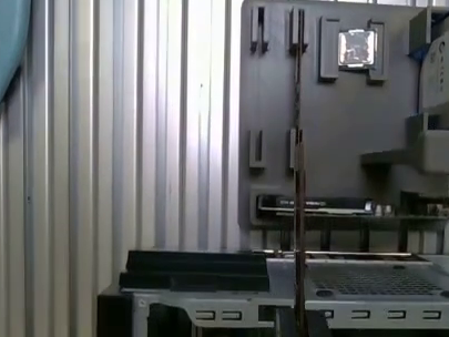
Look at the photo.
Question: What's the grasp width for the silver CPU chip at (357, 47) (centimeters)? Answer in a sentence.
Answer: Measured across, the silver CPU chip at (357, 47) comes to 3.2 centimetres.

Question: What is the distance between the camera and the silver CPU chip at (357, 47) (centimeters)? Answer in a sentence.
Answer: The distance between the lens and the silver CPU chip at (357, 47) is 40.3 centimetres.

